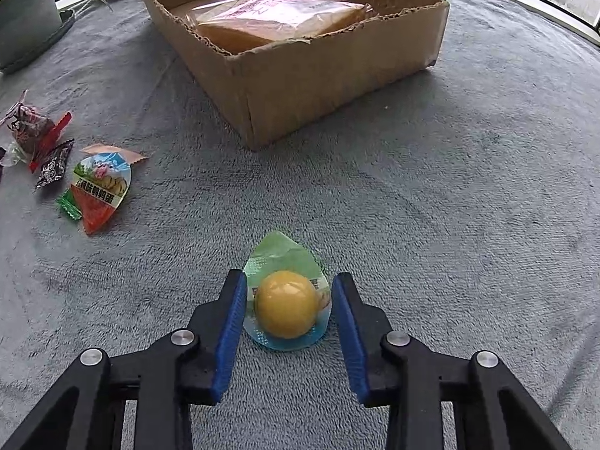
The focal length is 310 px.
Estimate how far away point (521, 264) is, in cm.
12.7
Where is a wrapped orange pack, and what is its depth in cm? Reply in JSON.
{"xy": [274, 18], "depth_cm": 15.9}
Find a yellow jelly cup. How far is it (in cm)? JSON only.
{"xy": [287, 304], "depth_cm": 10.9}
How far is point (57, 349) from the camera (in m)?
0.115
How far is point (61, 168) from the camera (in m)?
0.167
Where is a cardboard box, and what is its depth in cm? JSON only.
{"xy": [334, 88], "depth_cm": 15.9}
